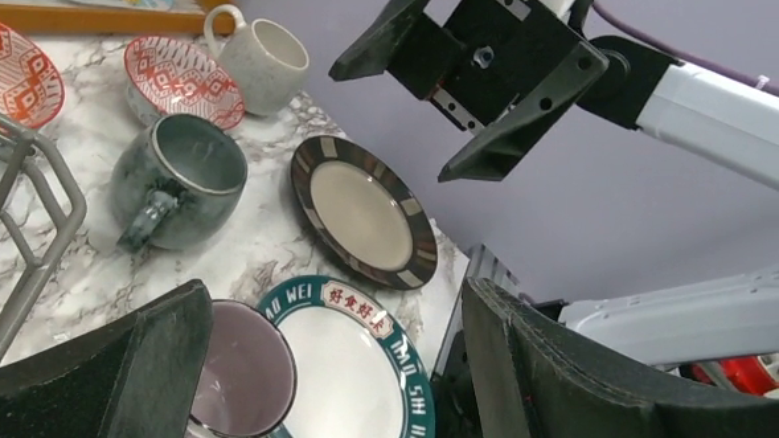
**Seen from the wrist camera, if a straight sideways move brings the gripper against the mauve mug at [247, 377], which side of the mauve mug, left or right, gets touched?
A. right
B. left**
A

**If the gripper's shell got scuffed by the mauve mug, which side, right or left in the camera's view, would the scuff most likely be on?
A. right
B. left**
B

